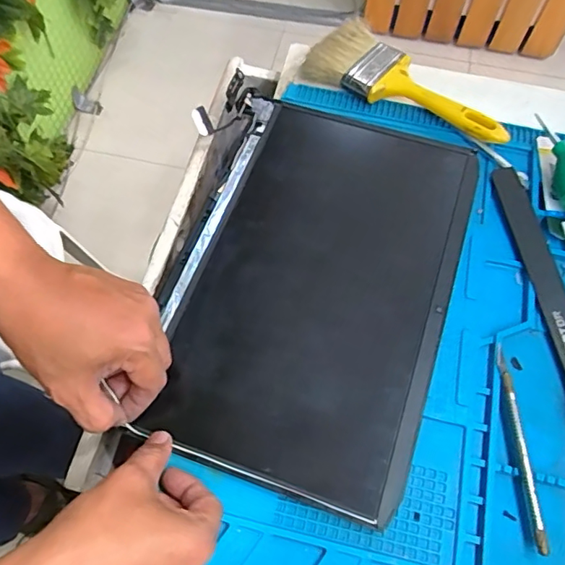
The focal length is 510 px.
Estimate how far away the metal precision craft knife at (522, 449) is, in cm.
38.5
